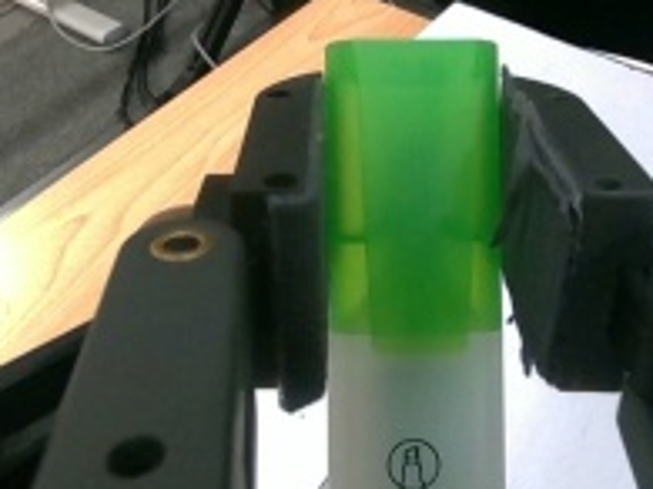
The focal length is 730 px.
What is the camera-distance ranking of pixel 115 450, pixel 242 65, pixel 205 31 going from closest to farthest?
pixel 115 450 → pixel 242 65 → pixel 205 31

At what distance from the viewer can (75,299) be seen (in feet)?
1.135

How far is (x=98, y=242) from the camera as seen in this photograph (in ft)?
1.210

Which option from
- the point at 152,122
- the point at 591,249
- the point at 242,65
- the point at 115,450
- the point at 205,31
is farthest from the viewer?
the point at 205,31

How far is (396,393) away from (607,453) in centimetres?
21.1

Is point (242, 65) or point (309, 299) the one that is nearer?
point (309, 299)

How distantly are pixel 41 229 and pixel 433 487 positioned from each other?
12.77 inches

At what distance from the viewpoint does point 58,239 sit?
1.214 ft

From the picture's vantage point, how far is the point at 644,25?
43.00 inches

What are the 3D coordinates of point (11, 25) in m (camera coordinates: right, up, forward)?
(-0.700, 0.491, 1.630)

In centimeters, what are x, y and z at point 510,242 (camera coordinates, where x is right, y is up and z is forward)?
(2.4, 0.0, 9.2)

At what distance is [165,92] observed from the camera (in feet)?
4.845

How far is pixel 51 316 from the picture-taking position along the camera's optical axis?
339 millimetres

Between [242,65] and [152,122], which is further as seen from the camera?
[242,65]

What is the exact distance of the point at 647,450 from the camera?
7.3cm

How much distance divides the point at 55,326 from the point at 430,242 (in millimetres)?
282

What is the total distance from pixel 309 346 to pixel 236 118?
1.186 feet

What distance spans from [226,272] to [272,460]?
22.4 centimetres

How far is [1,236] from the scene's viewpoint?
1.220 ft

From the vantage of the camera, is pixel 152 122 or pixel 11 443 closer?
pixel 11 443

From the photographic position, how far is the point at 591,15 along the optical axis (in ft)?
3.731

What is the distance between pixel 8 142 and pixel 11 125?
4.6 cm

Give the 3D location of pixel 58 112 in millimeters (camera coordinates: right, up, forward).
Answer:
(-518, 259, 1426)
